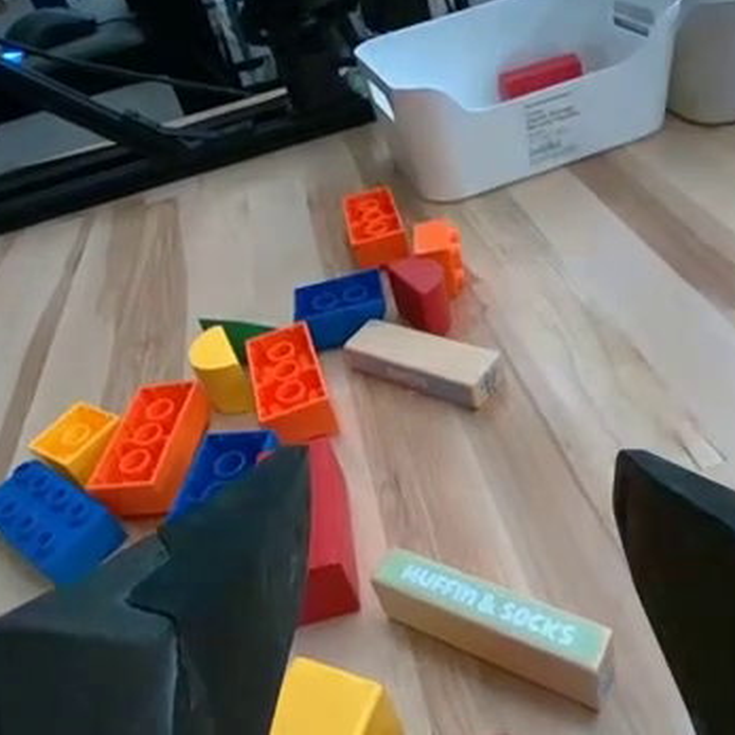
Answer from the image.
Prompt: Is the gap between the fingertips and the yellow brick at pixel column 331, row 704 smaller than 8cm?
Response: no

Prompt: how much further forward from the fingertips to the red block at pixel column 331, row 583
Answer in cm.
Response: 9.2cm

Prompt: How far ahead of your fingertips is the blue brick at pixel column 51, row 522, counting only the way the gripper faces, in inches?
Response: 5.5in

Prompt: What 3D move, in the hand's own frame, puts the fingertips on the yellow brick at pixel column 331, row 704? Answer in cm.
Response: left 3.0cm, down 9.7cm and forward 4.5cm

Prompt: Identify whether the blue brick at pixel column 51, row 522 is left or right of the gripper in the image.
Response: left

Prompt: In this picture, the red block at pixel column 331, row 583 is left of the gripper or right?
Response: left

